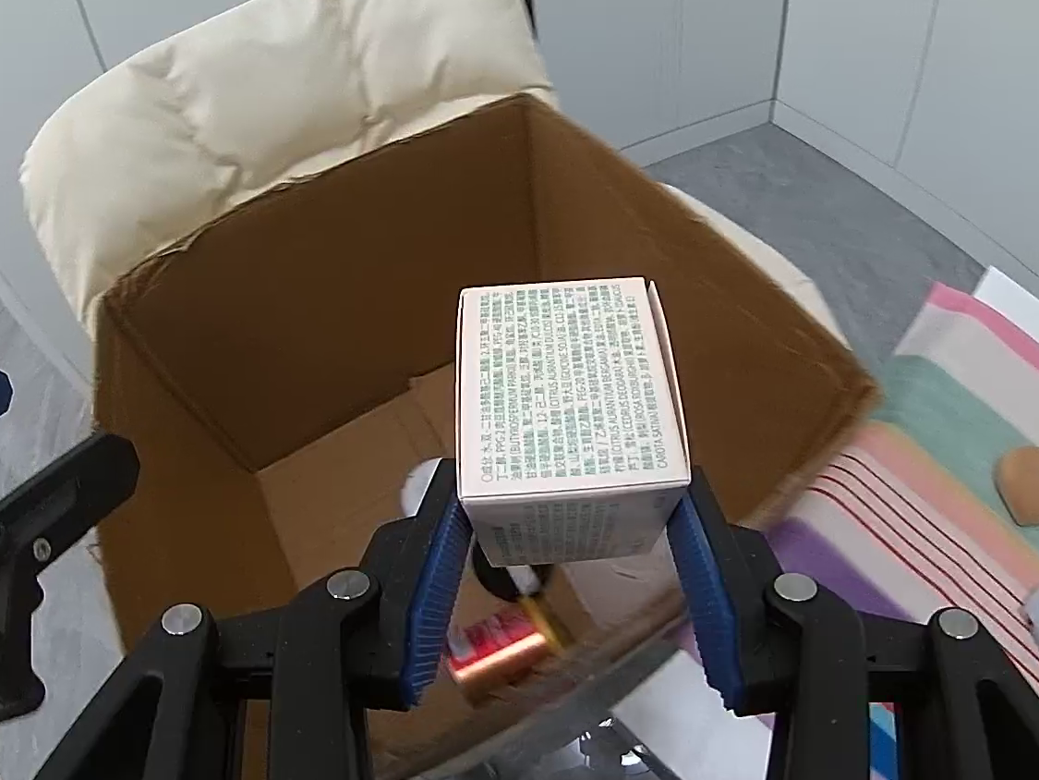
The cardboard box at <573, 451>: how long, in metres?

It's about 0.061 m long.

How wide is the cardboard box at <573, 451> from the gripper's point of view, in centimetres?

4.2 cm, roughly.

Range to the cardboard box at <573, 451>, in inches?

Its depth is about 4.0 in.

